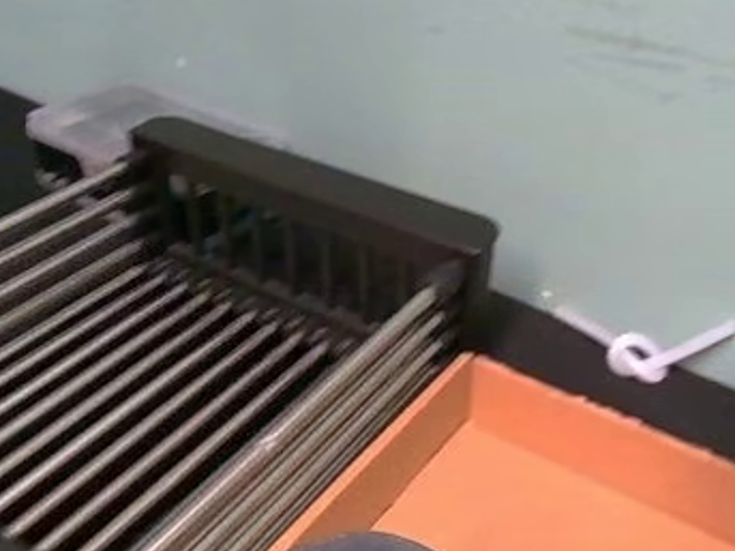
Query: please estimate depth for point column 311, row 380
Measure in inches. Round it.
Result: 17 in from the camera.
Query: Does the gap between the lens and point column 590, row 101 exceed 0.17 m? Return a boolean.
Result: true
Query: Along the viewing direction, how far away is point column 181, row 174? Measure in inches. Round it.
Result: I'd estimate 18 in.
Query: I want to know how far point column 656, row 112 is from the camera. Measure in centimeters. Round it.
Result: Roughly 39 cm from the viewpoint.
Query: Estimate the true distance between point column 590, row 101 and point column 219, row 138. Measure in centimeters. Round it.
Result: Around 19 cm.
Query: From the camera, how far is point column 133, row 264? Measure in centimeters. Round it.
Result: Maybe 49 cm.
